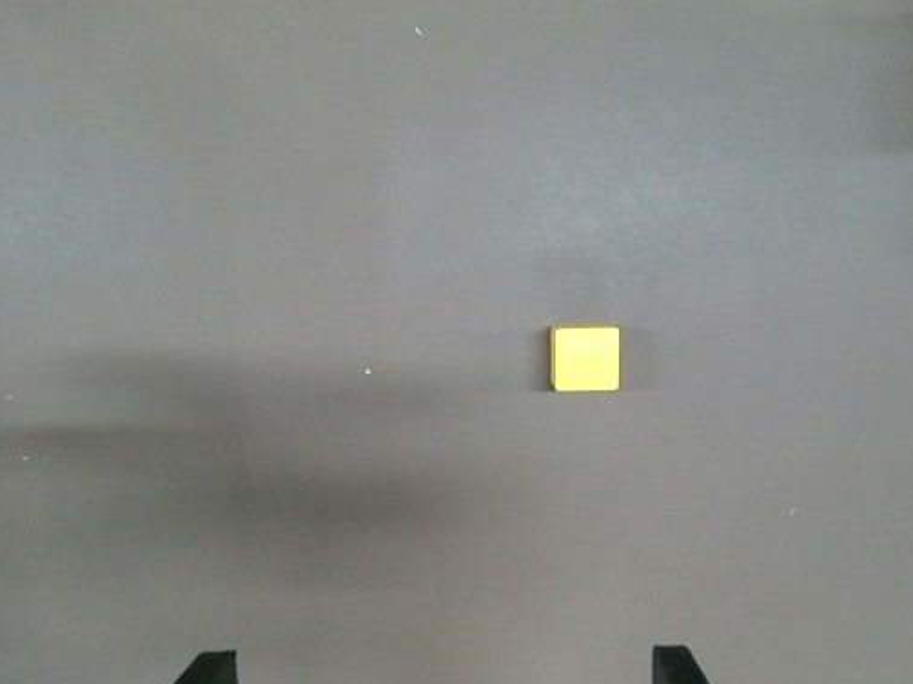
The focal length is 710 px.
**need width of the yellow block**
The true width of the yellow block is 5.4 cm.

**depth from camera for the yellow block**
The yellow block sits 54.8 cm from the camera.

